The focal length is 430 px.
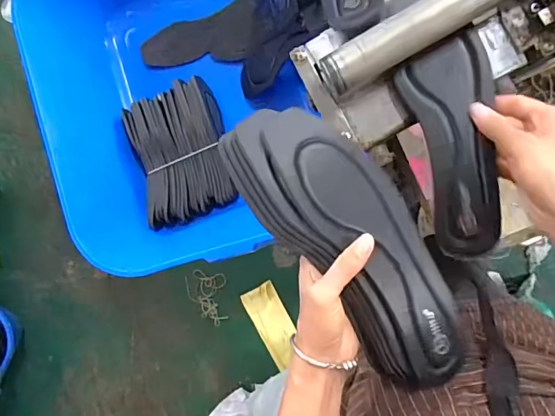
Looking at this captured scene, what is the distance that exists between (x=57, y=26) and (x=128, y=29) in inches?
5.14

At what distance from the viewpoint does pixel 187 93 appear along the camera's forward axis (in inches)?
29.64

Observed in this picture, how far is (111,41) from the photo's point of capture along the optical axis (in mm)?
825

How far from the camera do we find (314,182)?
335mm

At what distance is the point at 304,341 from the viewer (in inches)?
13.03

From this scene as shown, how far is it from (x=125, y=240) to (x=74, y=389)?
3.324 feet

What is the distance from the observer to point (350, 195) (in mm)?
343

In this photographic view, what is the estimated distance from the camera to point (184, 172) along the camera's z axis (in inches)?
30.12

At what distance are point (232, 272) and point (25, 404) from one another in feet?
2.880

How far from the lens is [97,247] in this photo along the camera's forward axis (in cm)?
72.4

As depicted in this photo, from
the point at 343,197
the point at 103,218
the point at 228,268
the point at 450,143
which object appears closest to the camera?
the point at 343,197

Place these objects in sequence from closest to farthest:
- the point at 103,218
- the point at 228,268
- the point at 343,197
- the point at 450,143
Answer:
the point at 343,197, the point at 450,143, the point at 103,218, the point at 228,268

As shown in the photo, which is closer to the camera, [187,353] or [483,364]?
[483,364]

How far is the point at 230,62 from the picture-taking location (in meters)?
0.828

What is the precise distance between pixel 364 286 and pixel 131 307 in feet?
4.034

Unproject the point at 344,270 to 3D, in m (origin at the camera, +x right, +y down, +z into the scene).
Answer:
(0.049, 0.046, 0.317)

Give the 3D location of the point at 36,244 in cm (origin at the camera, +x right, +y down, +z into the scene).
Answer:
(-83.7, 12.6, 147.7)

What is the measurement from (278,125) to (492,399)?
10.90 inches

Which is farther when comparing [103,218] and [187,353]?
[187,353]

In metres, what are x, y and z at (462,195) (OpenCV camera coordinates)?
(0.165, -0.011, 0.382)

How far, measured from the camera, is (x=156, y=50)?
32.24 inches

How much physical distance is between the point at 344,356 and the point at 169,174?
0.519 m

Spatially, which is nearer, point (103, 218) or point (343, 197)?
point (343, 197)
